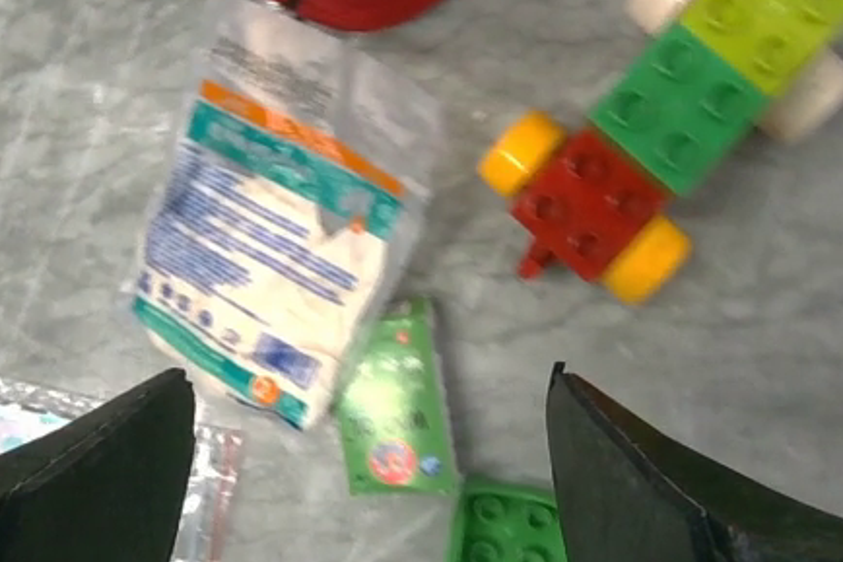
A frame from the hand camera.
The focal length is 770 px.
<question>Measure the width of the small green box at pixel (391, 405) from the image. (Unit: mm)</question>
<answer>35 mm</answer>
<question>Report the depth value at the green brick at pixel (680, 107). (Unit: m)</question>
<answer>0.191 m</answer>
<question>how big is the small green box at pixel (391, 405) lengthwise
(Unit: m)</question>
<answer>0.054 m</answer>
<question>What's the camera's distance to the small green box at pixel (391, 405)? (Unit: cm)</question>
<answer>24.4 cm</answer>
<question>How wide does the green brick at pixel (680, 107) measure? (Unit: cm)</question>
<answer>3.2 cm</answer>
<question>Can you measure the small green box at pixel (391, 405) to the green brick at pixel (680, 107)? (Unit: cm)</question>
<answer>12.2 cm</answer>
